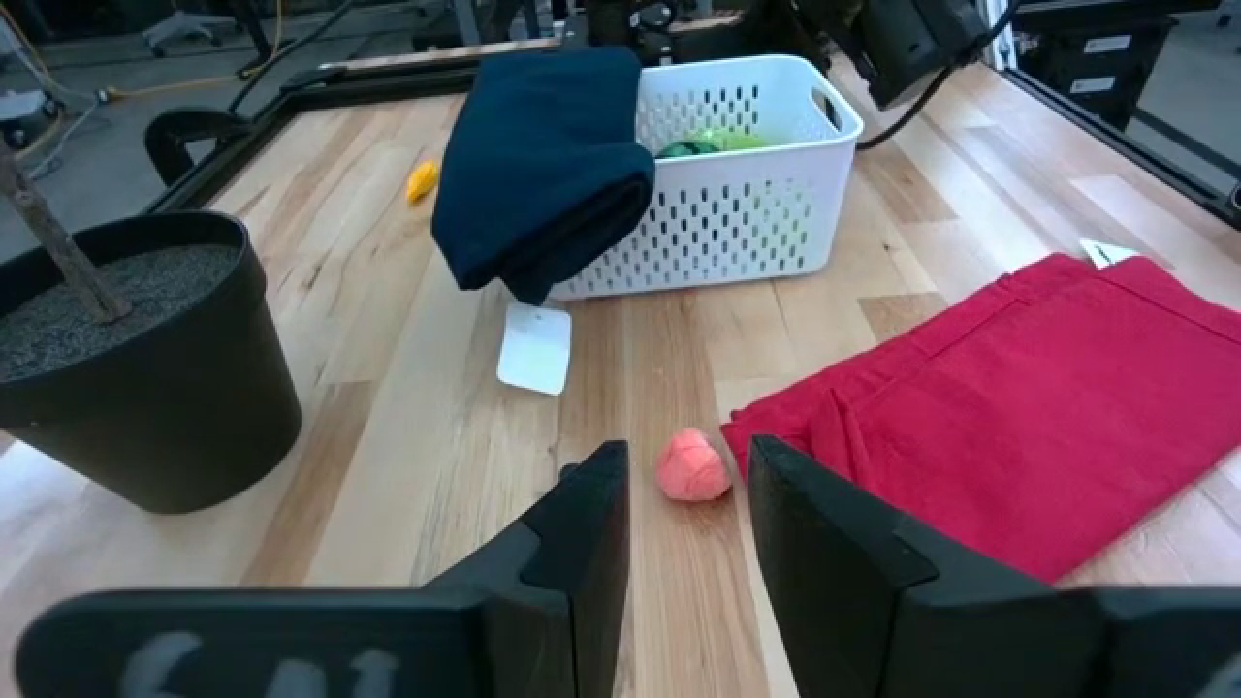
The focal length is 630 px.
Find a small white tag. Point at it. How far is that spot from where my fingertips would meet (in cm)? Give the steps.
Where the fingertips would meet: at (684, 465), depth ≈ 11.0 cm
Small white tag: at (532, 369), depth ≈ 32.1 cm
Ahead = object depth − fingertip depth = 32.1 − 11.0 = 21.1 cm
Right of the fingertips ≈ -5.8 cm
Down from the fingertips ≈ -1.2 cm
Total distance = √(ahead² + right² + down²) = √(21.1² + (-5.8)² + (-1.2)²) = 21.9 cm
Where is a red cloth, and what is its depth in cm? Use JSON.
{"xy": [1032, 417], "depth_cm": 26.6}
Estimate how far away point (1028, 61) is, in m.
0.70
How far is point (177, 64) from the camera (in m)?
3.71
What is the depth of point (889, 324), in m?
0.34
